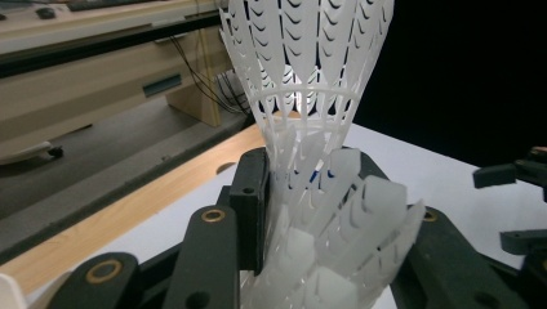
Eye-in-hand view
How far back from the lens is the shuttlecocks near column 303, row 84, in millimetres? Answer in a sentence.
The shuttlecocks near column 303, row 84 lies at roughly 89 millimetres from the camera.
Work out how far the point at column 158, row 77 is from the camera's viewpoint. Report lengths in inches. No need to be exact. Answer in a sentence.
The point at column 158, row 77 appears at a camera distance of 55 inches.
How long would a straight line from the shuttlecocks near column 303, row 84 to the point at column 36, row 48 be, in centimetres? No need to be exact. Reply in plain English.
Straight-line distance, the shuttlecocks near column 303, row 84 to the point at column 36, row 48: 128 centimetres.
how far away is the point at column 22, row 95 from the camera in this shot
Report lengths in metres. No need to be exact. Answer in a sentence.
The distance from the camera to the point at column 22, row 95 is 1.04 metres.
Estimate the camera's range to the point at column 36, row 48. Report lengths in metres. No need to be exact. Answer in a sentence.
The distance from the camera to the point at column 36, row 48 is 0.98 metres.
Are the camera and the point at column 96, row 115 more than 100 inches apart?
no
